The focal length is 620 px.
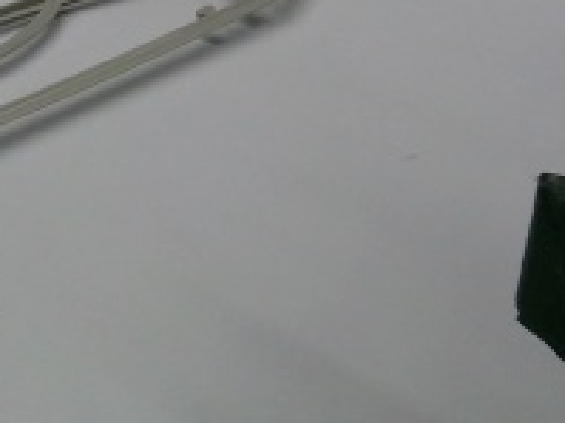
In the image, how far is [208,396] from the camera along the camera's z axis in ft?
0.616

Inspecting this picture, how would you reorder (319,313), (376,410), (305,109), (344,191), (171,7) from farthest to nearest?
1. (171,7)
2. (305,109)
3. (344,191)
4. (319,313)
5. (376,410)

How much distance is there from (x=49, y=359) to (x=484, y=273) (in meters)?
0.144

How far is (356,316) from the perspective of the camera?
206 mm

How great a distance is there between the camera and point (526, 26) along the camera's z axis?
30.6 cm

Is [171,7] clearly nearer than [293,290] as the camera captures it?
No

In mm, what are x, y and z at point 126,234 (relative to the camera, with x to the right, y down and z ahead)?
(-59, 9, 228)

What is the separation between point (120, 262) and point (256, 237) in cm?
5.0

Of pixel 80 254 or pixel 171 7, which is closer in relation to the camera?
pixel 80 254

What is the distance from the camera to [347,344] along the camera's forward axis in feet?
0.652

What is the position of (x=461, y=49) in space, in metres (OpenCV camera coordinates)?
(0.082, -0.076, 0.296)

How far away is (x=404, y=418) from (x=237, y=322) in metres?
0.057

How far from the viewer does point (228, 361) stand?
195 millimetres

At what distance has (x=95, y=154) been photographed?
0.838 ft

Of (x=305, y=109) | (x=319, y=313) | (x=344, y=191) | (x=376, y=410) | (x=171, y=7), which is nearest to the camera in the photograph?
(x=376, y=410)

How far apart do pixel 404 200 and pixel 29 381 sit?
144 millimetres

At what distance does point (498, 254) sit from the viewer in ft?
0.722

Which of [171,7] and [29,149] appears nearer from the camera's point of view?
[29,149]

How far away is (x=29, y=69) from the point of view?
296 mm

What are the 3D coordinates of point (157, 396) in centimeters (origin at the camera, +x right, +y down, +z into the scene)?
(-3.8, 5.6, 18.8)

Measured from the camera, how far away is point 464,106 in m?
0.270

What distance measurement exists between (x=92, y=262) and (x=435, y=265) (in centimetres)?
11.9

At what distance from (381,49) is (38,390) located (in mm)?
212
